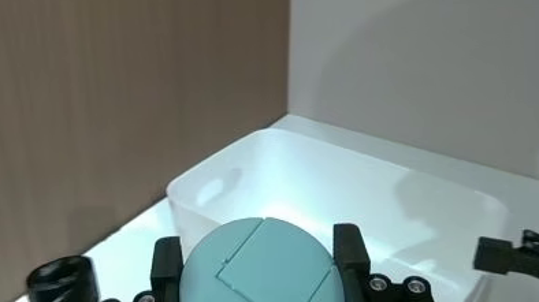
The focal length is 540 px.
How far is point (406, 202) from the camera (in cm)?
58.8
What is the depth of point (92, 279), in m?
0.378
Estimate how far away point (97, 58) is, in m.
0.595
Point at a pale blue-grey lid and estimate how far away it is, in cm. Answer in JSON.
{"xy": [259, 287], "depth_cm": 16.5}
